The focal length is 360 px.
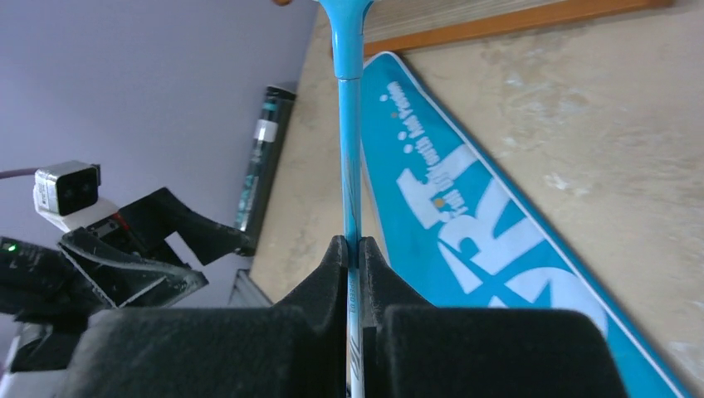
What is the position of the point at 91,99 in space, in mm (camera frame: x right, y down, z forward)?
(-482, -192, 643)

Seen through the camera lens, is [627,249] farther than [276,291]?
No

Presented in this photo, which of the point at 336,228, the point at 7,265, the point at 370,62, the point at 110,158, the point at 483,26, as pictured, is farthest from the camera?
the point at 110,158

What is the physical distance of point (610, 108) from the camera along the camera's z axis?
0.329 meters

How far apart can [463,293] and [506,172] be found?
140 millimetres

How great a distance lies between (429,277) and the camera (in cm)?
42.2

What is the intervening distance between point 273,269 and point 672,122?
684 millimetres

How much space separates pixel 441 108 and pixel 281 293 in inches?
19.26

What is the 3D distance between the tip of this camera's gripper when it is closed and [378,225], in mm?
354

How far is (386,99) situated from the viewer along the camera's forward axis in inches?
20.35

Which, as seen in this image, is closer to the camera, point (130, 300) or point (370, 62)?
point (130, 300)

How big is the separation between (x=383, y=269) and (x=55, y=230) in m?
0.791

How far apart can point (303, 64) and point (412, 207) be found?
0.550 meters

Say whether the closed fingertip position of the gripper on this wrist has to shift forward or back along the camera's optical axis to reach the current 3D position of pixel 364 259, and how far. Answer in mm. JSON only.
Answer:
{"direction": "back", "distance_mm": 34}

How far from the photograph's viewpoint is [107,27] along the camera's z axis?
24.82 inches

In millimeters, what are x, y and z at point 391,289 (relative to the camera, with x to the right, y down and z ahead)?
(8, 21, 88)

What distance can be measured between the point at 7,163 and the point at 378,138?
62.4 cm

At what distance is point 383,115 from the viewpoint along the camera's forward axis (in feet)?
1.688

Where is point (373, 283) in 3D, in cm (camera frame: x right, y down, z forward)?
(0.4, 2.0, 9.3)

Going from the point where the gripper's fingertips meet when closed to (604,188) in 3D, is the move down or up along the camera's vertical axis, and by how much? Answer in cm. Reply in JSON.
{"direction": "up", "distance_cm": 3.0}

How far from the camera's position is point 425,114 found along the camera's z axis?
18.39 inches

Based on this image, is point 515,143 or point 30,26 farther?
point 30,26

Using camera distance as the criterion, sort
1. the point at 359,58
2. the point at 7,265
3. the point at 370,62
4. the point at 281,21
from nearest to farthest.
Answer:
the point at 359,58 → the point at 7,265 → the point at 370,62 → the point at 281,21

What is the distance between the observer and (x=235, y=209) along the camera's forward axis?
2.791ft

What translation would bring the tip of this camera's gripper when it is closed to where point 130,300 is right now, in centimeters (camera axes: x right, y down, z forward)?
(-19.6, 6.8, 15.9)

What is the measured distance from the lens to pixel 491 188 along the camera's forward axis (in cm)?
39.2

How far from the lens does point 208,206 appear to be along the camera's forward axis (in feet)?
2.671
